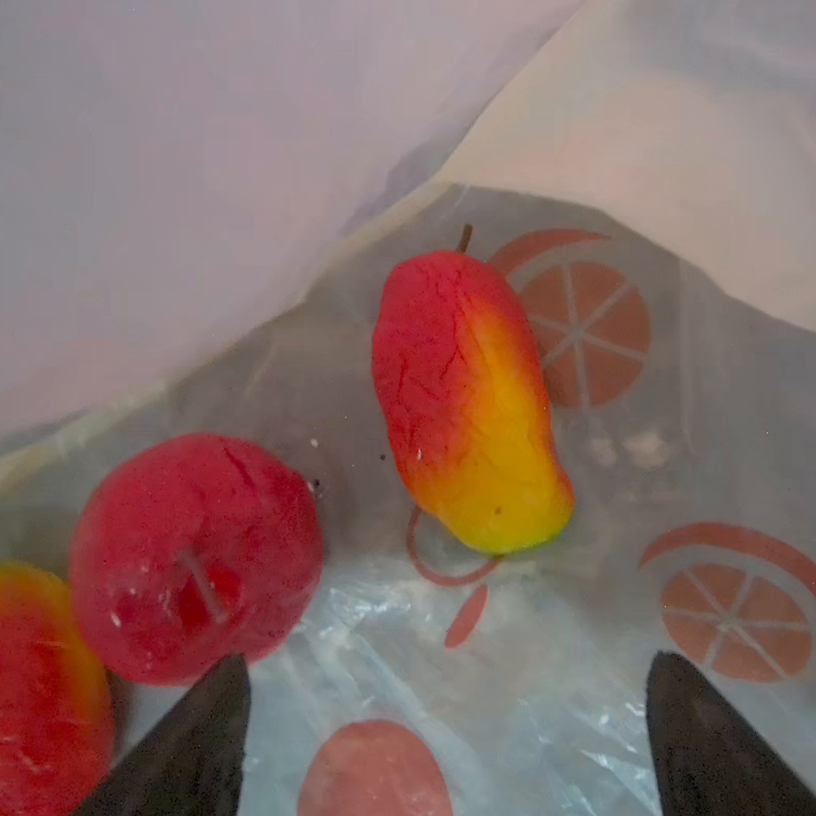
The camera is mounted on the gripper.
Tap the long red-yellow fruit at pixel (467, 412) on its left side, camera view. Does the long red-yellow fruit at pixel (467, 412) end up farther or closer, relative to the round red bumpy toy fruit at pixel (189, 557)? -> farther
Of the two ends of the x-interval covering the round red bumpy toy fruit at pixel (189, 557) and the long red-yellow fruit at pixel (467, 412), which, right or left, is set by the long red-yellow fruit at pixel (467, 412)? -> right
